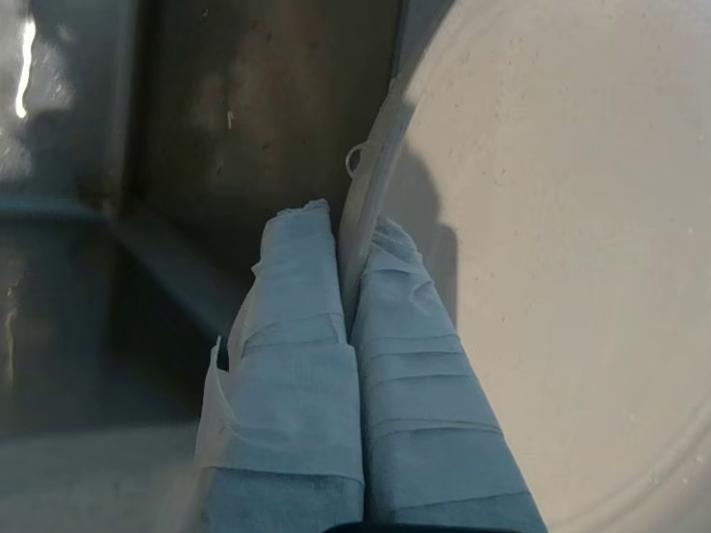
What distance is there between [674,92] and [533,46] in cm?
5.1

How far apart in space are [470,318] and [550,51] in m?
0.065

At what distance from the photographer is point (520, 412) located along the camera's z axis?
17.6 centimetres

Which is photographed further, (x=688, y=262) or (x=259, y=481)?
(x=688, y=262)

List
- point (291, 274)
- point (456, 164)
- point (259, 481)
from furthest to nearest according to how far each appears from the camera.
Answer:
point (456, 164) > point (291, 274) > point (259, 481)

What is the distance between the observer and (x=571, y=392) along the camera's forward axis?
18.3cm

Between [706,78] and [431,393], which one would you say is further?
[706,78]

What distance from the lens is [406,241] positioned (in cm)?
11.7

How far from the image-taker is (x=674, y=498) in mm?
207

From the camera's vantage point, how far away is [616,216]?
0.570ft

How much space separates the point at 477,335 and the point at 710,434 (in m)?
0.105

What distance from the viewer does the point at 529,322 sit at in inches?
6.65

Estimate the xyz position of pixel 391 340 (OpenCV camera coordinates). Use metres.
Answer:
(0.005, 0.011, 0.095)

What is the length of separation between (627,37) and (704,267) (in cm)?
8.0

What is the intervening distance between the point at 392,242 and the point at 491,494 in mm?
50

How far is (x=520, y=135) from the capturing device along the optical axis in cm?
15.0

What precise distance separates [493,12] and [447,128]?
0.99 inches

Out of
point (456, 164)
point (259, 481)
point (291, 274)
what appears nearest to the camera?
point (259, 481)

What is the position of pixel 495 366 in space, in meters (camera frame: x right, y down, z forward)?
(0.036, 0.026, 0.167)

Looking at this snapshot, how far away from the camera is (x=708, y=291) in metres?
0.201

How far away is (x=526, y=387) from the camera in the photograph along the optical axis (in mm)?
175

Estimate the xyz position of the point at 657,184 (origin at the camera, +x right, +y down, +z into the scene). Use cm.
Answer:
(8.1, -2.2, 17.8)
